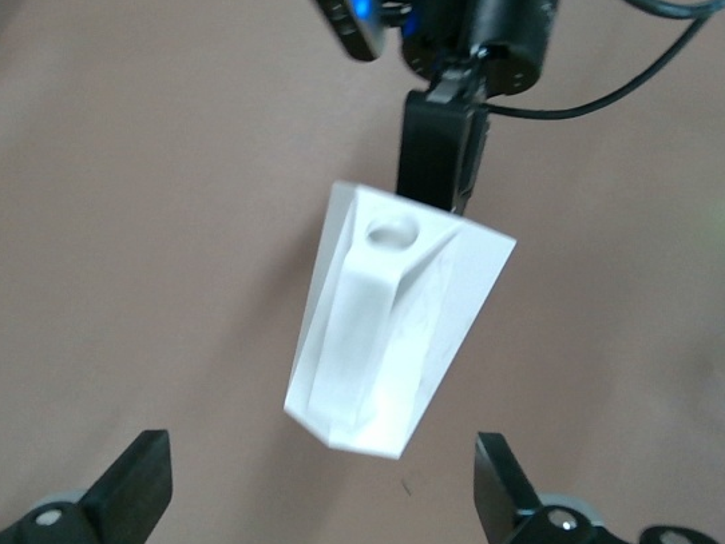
The range from the camera to the spot at (629, 282) is 25.7 inches.
The spot at (535, 485) has a depth from the camera of 23.7 inches.
The distance between the lens and the spot at (546, 185) is 25.6 inches.
A string stretched from the spot at (535, 485) to the spot at (555, 342) would measure 6.6 inches.
